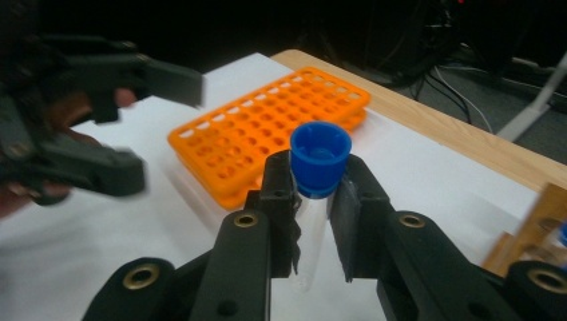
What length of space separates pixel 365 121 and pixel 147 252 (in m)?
0.323

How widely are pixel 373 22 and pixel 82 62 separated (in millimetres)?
1469

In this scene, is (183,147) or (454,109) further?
(454,109)

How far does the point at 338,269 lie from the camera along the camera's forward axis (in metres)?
0.267

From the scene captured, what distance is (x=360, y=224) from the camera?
73 mm

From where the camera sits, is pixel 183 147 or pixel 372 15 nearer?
pixel 183 147

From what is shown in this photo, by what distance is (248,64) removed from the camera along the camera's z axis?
56.7 centimetres

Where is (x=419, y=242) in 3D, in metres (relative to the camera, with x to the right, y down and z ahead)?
(0.029, 0.018, 0.062)

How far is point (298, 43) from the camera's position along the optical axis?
1.572 meters

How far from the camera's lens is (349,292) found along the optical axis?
0.825 feet

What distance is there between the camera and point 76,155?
0.124 m

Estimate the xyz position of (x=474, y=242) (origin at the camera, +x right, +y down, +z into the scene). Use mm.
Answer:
(183, 80, 277)

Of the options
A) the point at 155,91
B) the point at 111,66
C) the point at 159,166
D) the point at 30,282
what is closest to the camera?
the point at 111,66

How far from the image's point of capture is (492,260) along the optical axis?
25.0cm

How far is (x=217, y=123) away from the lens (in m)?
0.355

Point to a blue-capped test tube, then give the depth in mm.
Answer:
(314,201), 76 mm

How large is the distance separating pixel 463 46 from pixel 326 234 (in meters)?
2.081

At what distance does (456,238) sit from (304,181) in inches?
10.87
